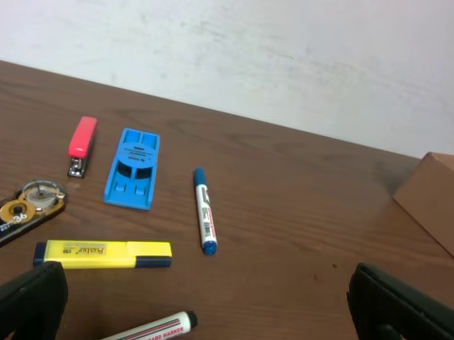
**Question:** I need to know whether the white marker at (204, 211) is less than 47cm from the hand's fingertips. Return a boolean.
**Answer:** true

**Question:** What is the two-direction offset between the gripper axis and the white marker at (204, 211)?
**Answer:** 0.1cm to the left, 12.4cm down

